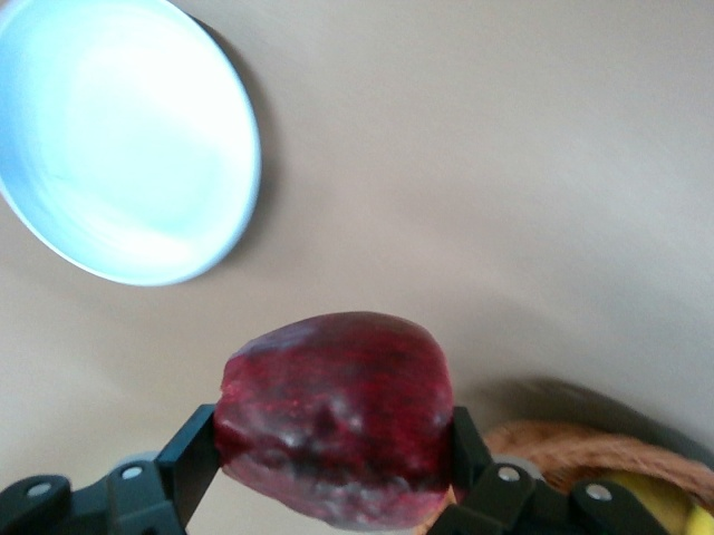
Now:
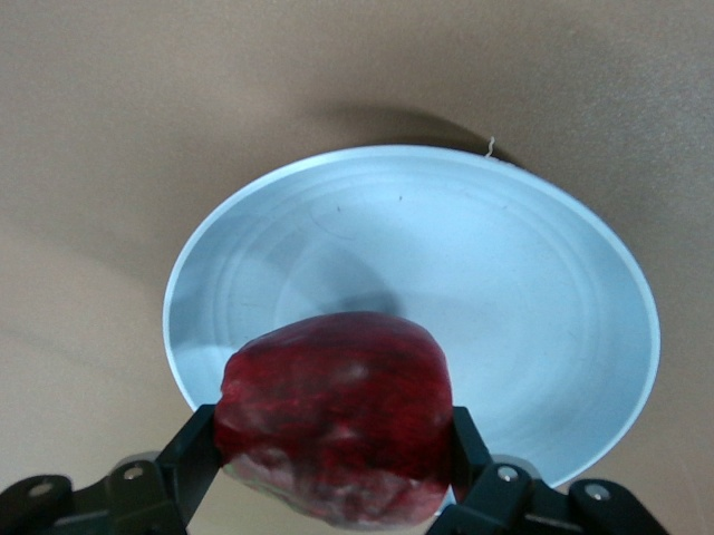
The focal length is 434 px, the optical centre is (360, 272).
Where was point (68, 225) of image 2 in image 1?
out of view
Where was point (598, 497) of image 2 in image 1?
on the gripper
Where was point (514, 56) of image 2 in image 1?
out of view
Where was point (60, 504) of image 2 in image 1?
on the gripper
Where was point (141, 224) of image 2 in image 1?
out of view
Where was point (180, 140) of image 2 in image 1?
out of view
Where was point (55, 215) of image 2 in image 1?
out of view
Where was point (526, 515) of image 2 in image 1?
on the gripper
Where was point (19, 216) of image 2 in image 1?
out of view
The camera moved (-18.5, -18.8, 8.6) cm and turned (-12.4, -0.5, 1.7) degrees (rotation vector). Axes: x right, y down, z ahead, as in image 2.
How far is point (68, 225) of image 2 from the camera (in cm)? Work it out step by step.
In image 1: out of view, so can't triangulate
Depth ≈ 18.8 cm
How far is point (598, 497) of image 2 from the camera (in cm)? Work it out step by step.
In image 1: it moves with the camera, so can't triangulate
Depth ≈ 9.7 cm
